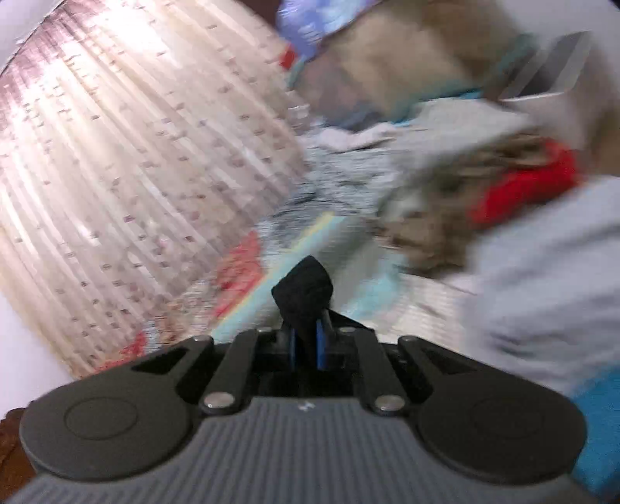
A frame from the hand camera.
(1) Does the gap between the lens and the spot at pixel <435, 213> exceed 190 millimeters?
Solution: yes
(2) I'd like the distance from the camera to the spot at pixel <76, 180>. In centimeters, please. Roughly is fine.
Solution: 109
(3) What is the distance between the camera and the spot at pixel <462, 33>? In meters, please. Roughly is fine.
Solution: 0.36
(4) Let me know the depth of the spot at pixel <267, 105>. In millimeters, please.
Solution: 1289
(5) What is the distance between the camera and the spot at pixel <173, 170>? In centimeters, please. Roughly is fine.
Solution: 124
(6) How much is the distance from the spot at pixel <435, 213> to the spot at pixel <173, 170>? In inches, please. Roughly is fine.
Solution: 50
